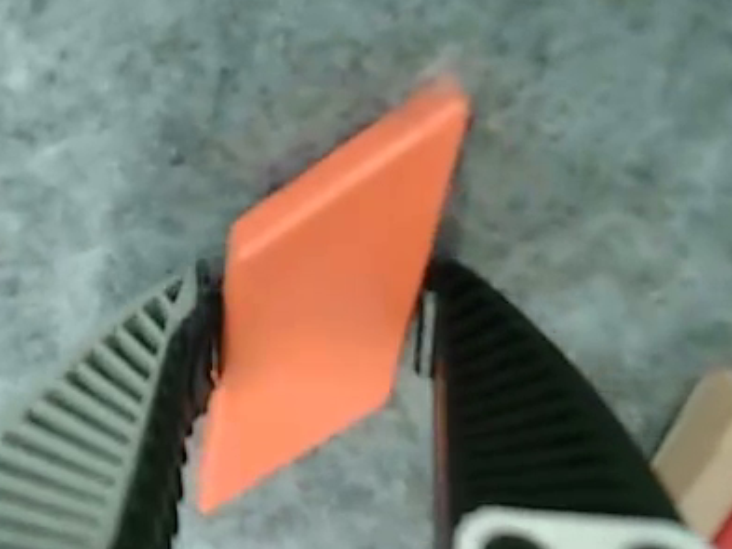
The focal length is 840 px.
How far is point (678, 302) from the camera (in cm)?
11.7
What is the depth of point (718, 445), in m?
0.127
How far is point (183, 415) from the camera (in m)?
0.104
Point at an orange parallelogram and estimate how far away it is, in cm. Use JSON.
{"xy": [338, 229], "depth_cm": 10.6}
